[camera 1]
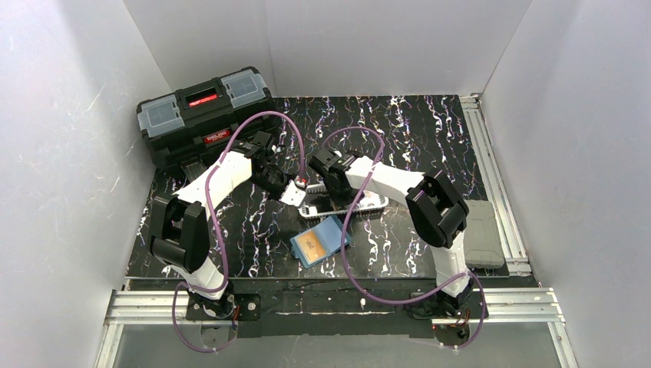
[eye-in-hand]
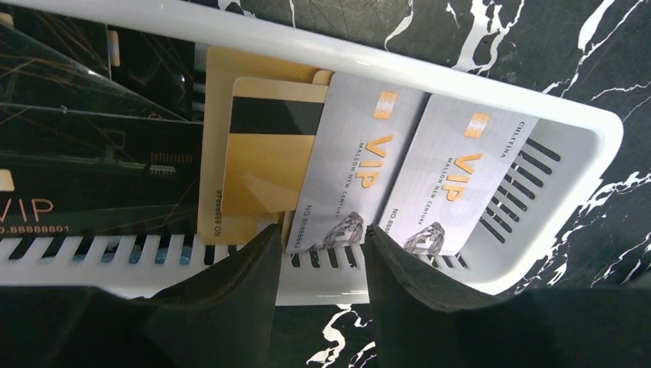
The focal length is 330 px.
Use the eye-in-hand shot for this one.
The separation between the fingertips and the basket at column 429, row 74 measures 7.9 cm.
